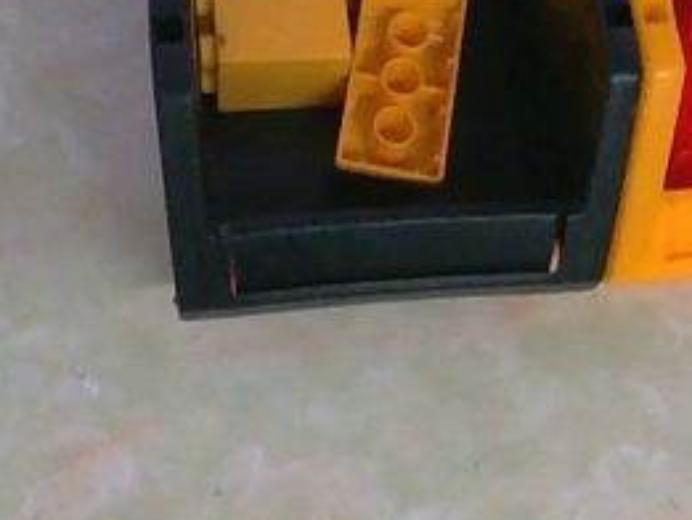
The straight-line distance between the surface at (115, 386) and the surface at (43, 139) is 3.1 inches.
The surface at (680, 383) lies at a distance from the surface at (465, 269) of about 3.4 inches.
Measured from the camera, the surface at (680, 383) is 12.7 inches away.
